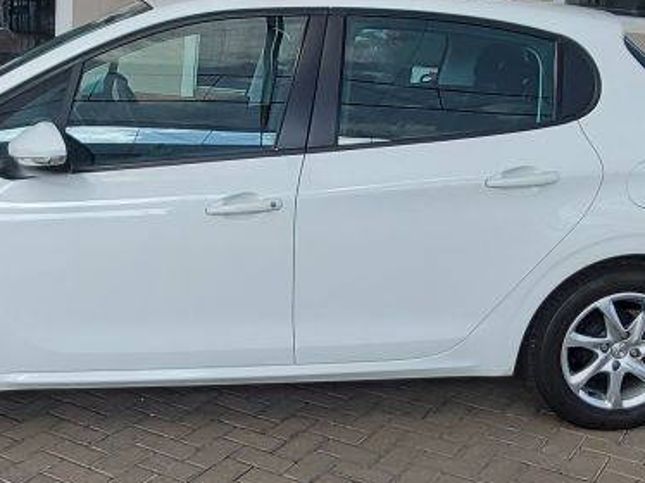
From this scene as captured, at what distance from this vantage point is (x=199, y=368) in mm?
3471

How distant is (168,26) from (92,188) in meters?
0.66

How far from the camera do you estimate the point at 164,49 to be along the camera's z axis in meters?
3.48

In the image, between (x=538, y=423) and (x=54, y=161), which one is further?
(x=538, y=423)

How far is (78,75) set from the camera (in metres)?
3.35

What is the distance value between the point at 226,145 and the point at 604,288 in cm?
155

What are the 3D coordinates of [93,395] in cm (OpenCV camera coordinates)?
(-97, 65, 393)

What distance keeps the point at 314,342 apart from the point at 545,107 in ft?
4.09

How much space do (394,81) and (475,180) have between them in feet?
1.55

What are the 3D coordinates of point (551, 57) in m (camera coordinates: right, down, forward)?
(0.87, -0.70, 3.66)

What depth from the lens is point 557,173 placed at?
140 inches

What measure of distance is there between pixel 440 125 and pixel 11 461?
79.0 inches

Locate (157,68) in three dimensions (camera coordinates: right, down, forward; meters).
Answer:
(-0.60, -0.63, 3.47)

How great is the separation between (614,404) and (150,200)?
200 centimetres

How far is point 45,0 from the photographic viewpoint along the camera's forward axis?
789 cm

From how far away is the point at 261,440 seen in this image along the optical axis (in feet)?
11.9

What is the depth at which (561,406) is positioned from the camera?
12.4 ft

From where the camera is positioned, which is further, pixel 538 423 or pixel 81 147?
pixel 538 423

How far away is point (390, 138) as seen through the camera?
3.49 metres

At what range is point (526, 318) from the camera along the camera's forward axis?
367 cm
